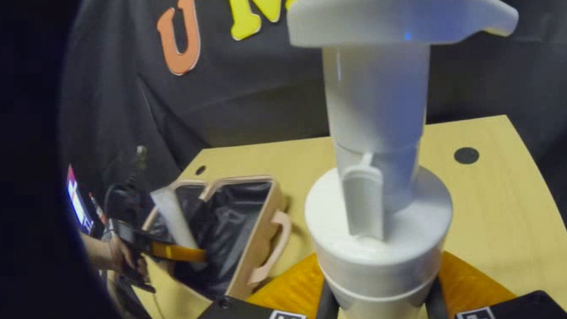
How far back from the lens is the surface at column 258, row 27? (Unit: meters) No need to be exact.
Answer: 0.71m.
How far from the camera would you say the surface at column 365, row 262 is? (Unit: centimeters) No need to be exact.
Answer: 7cm.
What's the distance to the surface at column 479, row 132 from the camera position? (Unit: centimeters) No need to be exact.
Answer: 53cm.
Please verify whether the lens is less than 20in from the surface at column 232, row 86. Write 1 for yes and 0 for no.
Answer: 0
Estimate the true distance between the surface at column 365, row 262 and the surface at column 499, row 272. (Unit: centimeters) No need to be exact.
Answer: 37cm.
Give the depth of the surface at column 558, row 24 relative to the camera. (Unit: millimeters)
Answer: 335mm.
